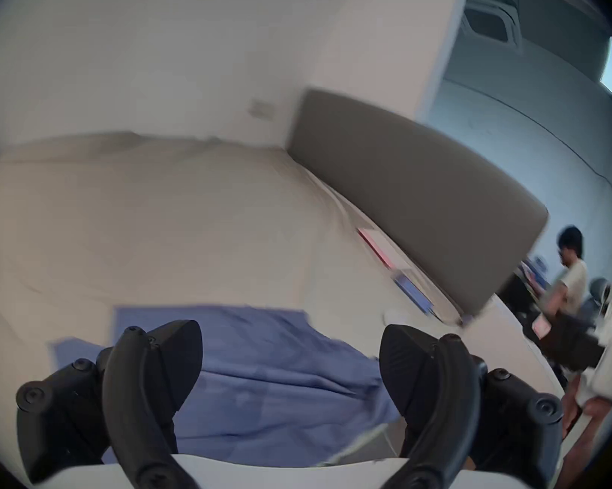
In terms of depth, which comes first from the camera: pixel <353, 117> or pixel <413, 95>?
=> pixel <413, 95>
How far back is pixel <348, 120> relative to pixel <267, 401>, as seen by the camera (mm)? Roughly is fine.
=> 709
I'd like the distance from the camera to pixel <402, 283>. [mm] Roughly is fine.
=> 683
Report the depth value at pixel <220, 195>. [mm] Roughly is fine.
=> 696
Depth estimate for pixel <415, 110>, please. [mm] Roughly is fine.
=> 766
